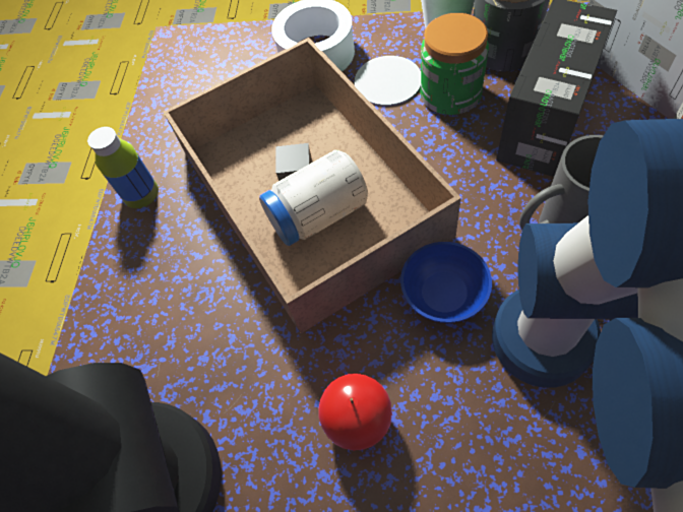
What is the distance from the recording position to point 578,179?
0.59m

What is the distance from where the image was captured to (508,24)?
2.194ft

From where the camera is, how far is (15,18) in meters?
1.98

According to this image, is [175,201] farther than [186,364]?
Yes

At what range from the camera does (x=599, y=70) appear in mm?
720

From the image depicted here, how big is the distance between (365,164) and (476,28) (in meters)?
0.20

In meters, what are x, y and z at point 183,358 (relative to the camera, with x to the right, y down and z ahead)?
(-0.164, 0.106, 0.586)

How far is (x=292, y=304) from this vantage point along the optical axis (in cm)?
52.7

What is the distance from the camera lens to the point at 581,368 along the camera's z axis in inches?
19.85

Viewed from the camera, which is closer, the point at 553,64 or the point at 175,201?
the point at 553,64

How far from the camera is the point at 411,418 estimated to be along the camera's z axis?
20.92 inches

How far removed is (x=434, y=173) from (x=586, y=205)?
0.15m

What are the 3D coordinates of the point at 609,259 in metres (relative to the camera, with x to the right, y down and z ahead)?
(0.120, 0.002, 0.252)

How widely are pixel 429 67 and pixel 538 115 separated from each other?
146 mm

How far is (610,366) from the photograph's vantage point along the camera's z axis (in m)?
0.26

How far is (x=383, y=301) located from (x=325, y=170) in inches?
5.95

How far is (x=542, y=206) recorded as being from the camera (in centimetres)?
63.0

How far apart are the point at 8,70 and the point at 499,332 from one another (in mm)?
1925

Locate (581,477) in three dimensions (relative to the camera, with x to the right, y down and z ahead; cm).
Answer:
(20.9, 19.3, 49.1)

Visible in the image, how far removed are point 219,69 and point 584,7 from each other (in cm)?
47.5
